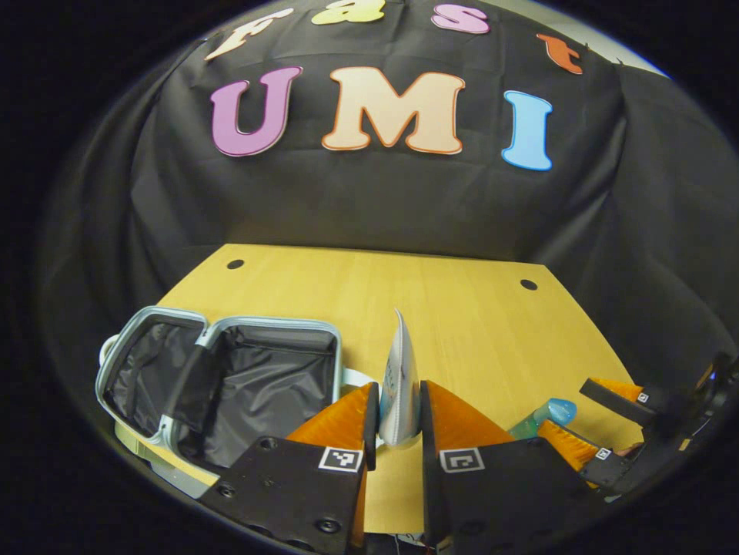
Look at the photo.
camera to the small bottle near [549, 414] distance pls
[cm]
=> 15.3 centimeters
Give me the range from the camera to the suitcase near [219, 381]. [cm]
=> 30.2 centimeters
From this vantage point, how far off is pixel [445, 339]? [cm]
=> 42.2 centimeters
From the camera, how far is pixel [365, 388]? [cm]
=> 12.5 centimeters
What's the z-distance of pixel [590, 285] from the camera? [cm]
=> 55.2 centimeters
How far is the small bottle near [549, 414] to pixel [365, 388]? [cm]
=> 19.0 centimeters
